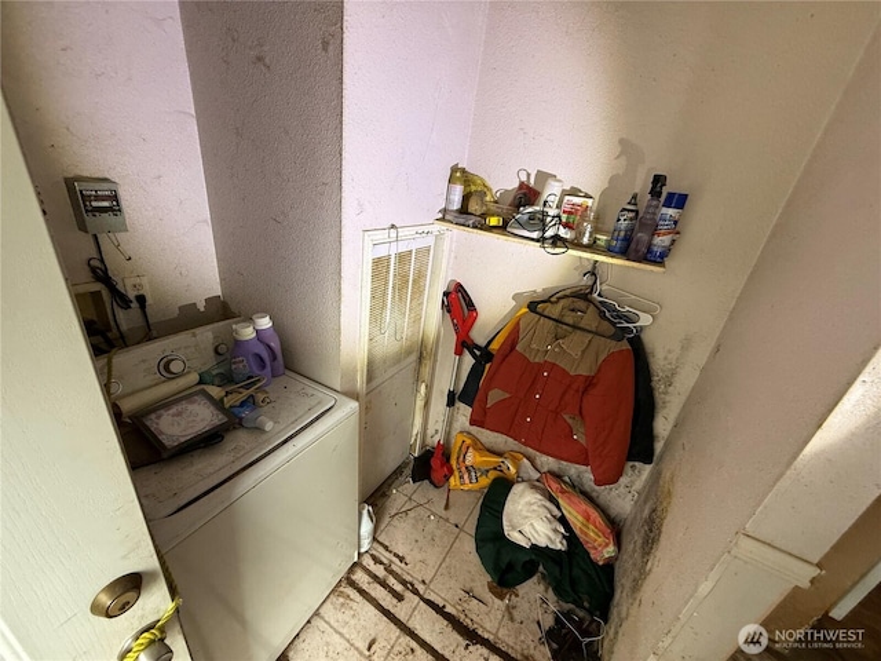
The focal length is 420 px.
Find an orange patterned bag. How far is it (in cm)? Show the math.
Location: (479, 463)
Opposite edges: (450, 460), (516, 468)
Size in pixels = sqrt((516 - 450)^2 + (468 - 460)^2) = 66 px
Physical size ≈ 30.0 cm
Depth = focal length * physical size / size in pixels = 420 * 30.0 / 66 = 190.9 cm
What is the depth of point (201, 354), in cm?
123.8
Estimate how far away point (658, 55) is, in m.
1.199
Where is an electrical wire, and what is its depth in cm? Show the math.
Location: (109, 285)
Opposite edges: (92, 234), (127, 346)
Size in pixels = sqrt((127 - 92)^2 + (346 - 234)^2) = 117 px
Physical size ≈ 31.7 cm
Depth = focal length * physical size / size in pixels = 420 * 31.7 / 117 = 113.8 cm
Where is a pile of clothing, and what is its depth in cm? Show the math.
Location: (547, 540)
Opposite edges: (483, 499), (613, 584)
Size in pixels = sqrt((613 - 483)^2 + (584 - 499)^2) = 155 px
Physical size ≈ 59.6 cm
Depth = focal length * physical size / size in pixels = 420 * 59.6 / 155 = 161.5 cm
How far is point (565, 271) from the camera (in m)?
1.513
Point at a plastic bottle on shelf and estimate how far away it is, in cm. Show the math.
Location: (647, 221)
Opposite edges: (633, 260), (662, 175)
Size in pixels = sqrt((662 - 633)^2 + (260 - 175)^2) = 90 px
Physical size ≈ 26.9 cm
Depth = focal length * physical size / size in pixels = 420 * 26.9 / 90 = 125.5 cm
